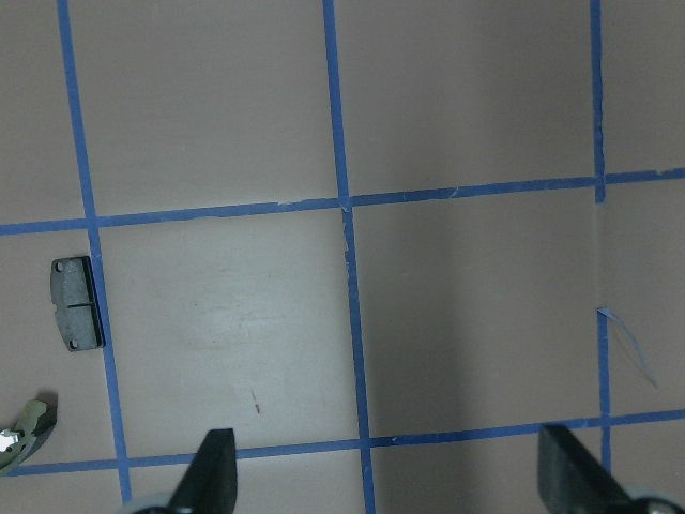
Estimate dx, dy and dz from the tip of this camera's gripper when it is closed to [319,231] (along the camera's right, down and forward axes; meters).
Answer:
(-0.038, -0.082, 0.309)

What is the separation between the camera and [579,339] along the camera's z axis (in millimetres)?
485

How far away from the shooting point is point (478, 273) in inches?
18.77

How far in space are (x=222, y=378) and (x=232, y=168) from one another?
0.665ft

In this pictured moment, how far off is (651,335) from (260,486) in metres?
0.415

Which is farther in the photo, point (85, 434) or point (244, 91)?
point (85, 434)

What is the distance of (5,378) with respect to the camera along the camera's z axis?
0.477 metres

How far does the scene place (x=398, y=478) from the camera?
0.497 meters

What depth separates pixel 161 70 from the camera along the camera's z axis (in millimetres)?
451

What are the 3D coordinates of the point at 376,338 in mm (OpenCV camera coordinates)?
(28, 81, 482)

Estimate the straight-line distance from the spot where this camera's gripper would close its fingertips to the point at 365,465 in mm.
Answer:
366

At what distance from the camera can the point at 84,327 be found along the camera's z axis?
0.465 meters

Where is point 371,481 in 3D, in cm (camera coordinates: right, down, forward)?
(2.5, 22.6, 49.7)

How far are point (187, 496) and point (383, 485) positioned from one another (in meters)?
0.431

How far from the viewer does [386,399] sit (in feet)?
1.602

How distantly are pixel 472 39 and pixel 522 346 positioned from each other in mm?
295

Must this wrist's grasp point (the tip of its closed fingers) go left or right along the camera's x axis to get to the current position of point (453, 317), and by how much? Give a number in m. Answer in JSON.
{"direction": "right", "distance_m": 0.091}

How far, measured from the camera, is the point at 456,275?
47.7cm

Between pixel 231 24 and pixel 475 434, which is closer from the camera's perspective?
pixel 231 24

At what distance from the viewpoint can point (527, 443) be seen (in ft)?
1.626

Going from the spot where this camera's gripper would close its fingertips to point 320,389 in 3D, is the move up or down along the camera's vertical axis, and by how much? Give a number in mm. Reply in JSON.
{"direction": "down", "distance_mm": 72}

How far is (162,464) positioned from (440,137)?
418 millimetres

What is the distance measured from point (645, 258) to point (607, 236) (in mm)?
45

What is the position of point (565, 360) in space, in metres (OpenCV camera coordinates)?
(0.215, 0.103, 0.487)
